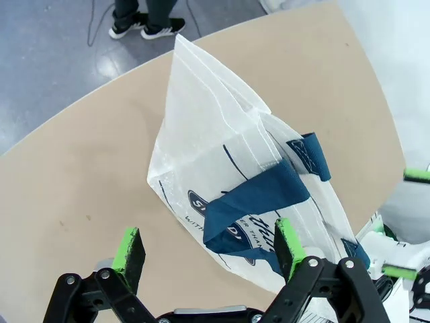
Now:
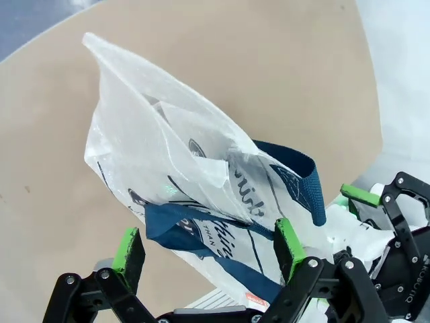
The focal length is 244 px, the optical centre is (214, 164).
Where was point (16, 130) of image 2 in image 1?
[81, 164]
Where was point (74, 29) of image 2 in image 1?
[132, 83]
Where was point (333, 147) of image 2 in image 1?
[359, 171]
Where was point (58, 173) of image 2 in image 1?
[119, 203]
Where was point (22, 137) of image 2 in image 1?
[87, 171]
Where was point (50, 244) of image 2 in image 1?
hidden
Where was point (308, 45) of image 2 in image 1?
[322, 83]
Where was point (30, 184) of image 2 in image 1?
[92, 212]
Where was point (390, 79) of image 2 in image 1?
[404, 104]
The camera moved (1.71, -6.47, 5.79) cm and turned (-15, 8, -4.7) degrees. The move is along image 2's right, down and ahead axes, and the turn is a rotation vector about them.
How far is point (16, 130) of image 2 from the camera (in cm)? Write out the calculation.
Match in image 1: (81, 164)
Lens distortion: too large to triangulate
Estimated depth ~ 27.5 cm
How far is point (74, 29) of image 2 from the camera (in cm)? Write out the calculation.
Match in image 1: (132, 83)
Lens distortion: too large to triangulate
Estimated depth ~ 27.0 cm
